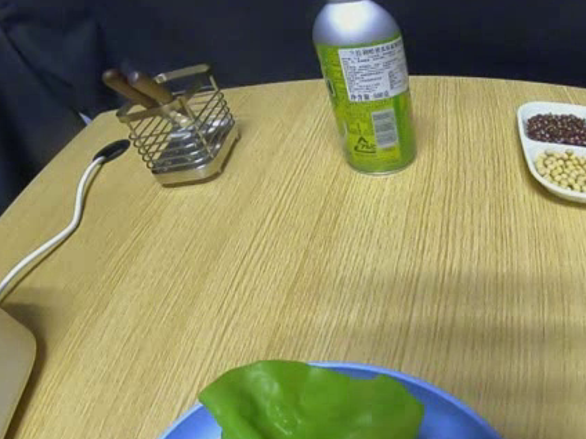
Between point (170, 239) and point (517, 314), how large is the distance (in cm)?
29.3

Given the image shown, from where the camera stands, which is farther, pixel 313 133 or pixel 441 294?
pixel 313 133

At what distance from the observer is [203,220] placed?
407mm

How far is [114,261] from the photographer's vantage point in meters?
0.397

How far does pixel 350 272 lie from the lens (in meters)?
0.314

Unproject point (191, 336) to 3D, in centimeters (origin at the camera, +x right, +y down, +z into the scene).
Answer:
(-7.2, 9.2, 30.3)

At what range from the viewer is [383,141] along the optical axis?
36.4cm

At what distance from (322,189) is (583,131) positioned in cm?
25.9

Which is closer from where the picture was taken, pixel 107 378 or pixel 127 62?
pixel 107 378

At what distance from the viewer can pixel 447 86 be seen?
509 mm

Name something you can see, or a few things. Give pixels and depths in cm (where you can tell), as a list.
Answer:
- leafy greens [318,436]: 13.8 cm
- metal bottle [365,72]: 31.6 cm
- wire basket [181,129]

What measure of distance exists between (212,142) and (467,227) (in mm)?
261

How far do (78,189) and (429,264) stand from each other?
0.421m

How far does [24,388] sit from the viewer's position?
0.286 meters

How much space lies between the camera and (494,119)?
0.430m

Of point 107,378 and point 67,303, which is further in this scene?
point 67,303

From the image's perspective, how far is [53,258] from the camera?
43.3 centimetres

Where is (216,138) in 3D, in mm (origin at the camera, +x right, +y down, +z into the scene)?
(-77, -98, 460)
